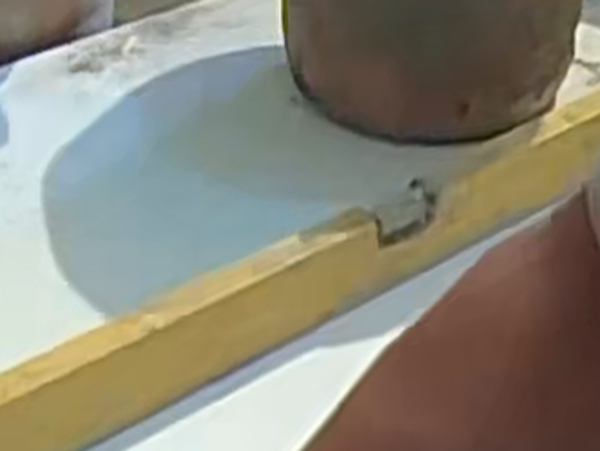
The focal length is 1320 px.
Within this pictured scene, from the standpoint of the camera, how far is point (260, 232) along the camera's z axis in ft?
2.709

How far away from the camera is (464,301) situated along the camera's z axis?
35.6 cm

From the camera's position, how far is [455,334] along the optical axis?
13.95 inches

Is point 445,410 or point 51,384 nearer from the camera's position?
point 445,410

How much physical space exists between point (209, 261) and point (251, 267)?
0.420 ft

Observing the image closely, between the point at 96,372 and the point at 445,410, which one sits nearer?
the point at 445,410

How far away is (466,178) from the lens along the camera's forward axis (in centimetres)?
73.8

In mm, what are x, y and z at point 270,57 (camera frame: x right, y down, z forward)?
(-21, -122, 953)

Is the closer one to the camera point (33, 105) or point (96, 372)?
point (96, 372)

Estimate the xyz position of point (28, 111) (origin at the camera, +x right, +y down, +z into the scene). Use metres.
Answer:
(-0.188, -0.080, 0.922)

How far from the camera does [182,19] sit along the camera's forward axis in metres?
1.030

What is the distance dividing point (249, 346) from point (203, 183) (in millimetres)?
194

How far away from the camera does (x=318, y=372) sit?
69.5 cm

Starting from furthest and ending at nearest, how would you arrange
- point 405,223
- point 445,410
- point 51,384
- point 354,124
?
point 354,124 → point 405,223 → point 51,384 → point 445,410

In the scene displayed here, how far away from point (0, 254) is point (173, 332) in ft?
0.612

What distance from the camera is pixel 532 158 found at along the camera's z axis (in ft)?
2.482

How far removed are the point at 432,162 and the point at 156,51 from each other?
0.244 meters

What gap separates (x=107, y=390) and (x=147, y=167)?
246 mm

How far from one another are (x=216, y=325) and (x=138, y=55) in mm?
362

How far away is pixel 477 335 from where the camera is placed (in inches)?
13.86

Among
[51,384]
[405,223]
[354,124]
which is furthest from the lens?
[354,124]

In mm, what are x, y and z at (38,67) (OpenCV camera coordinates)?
(-191, -116, 974)

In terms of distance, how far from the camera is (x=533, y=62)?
2.704ft
